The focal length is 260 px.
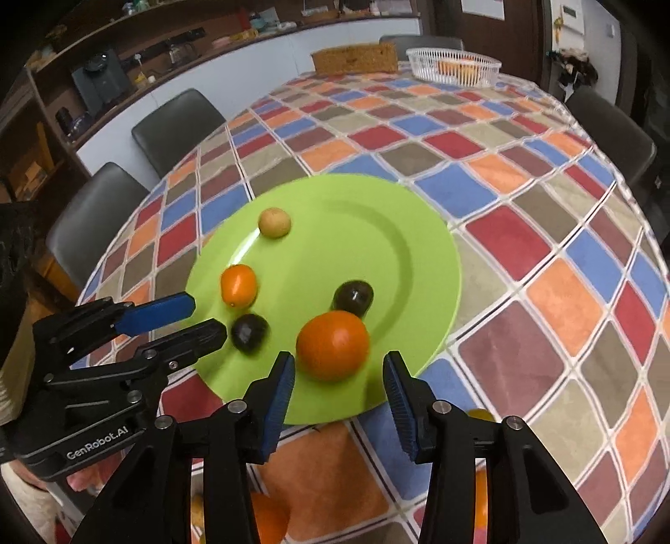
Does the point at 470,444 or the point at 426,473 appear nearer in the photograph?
the point at 470,444

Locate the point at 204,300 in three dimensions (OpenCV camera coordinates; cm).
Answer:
(-11.2, 1.0, 19.6)

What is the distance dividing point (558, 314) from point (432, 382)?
0.118m

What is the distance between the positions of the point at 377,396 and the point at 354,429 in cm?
3.1

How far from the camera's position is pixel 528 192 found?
0.214m

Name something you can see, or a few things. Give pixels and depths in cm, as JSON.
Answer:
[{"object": "dark round fruit", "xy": [354, 297], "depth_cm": 15.9}, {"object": "big orange", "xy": [333, 345], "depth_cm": 11.3}, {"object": "green plate", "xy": [423, 268], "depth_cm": 17.3}]

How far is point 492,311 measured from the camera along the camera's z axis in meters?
0.161

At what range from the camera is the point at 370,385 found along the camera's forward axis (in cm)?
13.7

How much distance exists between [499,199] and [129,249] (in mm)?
512

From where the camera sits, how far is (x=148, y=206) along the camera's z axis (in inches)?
14.77

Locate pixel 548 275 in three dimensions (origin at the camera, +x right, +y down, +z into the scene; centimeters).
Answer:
(17.5, -1.1, 16.3)

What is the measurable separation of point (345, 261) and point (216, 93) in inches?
51.53

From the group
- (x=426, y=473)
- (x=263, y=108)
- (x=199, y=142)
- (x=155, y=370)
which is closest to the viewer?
(x=155, y=370)

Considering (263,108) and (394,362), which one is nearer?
(394,362)

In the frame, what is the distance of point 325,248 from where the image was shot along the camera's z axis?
0.212m

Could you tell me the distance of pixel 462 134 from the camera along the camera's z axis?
0.291m

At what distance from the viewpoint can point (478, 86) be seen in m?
0.423

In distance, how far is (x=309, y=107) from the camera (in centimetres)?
44.5
